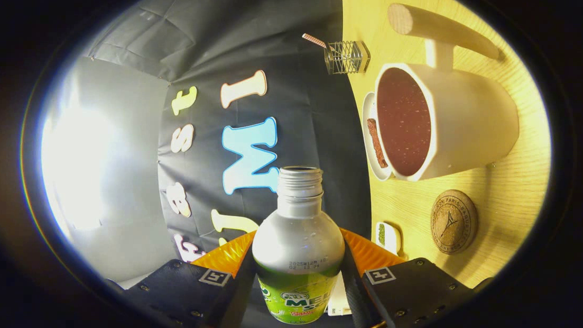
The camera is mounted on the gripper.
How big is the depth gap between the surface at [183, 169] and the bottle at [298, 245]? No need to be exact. Roughly 79 cm
